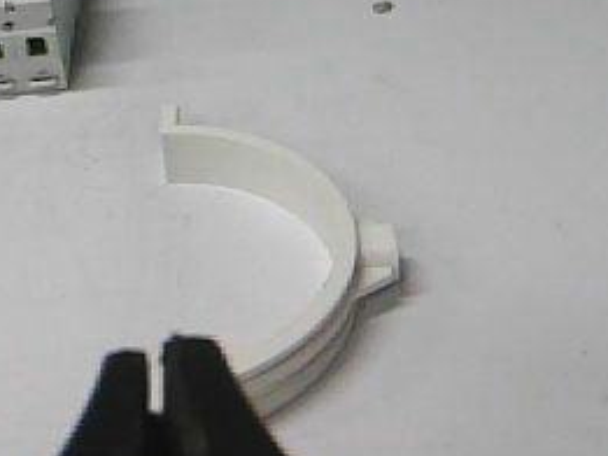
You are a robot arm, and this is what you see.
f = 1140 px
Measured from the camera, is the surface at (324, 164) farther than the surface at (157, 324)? yes
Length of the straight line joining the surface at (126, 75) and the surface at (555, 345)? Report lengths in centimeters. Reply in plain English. The segment joining the surface at (126, 75) and the surface at (555, 345) has a length of 20.4 centimetres.
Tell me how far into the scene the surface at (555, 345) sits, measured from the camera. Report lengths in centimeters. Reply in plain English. The camera sees the surface at (555, 345) at a depth of 33.4 centimetres.
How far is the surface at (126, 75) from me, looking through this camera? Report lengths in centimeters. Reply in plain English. The surface at (126, 75) sits 45.2 centimetres from the camera.
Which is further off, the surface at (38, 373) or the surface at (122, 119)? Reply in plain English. From the camera's viewpoint, the farther of the surface at (38, 373) and the surface at (122, 119) is the surface at (122, 119).
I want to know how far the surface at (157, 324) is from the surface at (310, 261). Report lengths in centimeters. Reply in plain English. The distance of the surface at (157, 324) from the surface at (310, 261) is about 5.3 centimetres.
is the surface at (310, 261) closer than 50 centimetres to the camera yes
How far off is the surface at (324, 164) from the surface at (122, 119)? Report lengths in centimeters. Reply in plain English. The distance separating the surface at (122, 119) and the surface at (324, 164) is roughly 8.2 centimetres.
